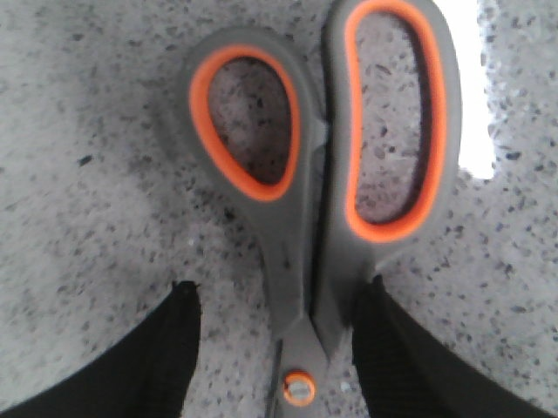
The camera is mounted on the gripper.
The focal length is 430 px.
**Question:** Please compare the point at <44, 138> and the point at <418, 63> and say which is nearer to the camera.
A. the point at <418, 63>
B. the point at <44, 138>
**Answer:** A

**Question:** Please compare the point at <225, 387> and the point at <410, 86> and say which is nearer to the camera.
A. the point at <225, 387>
B. the point at <410, 86>
**Answer:** B

**Question:** How far is the orange pivot located at <298, 387> away from the point at <418, 63>?
A. 0.157 metres
B. 0.103 metres
C. 0.068 metres
D. 0.044 metres
**Answer:** B

**Question:** What's the distance to the orange pivot located at <298, 387> from the camera position?
A. 0.136 metres
B. 0.016 metres
C. 0.066 metres
D. 0.032 metres
**Answer:** A

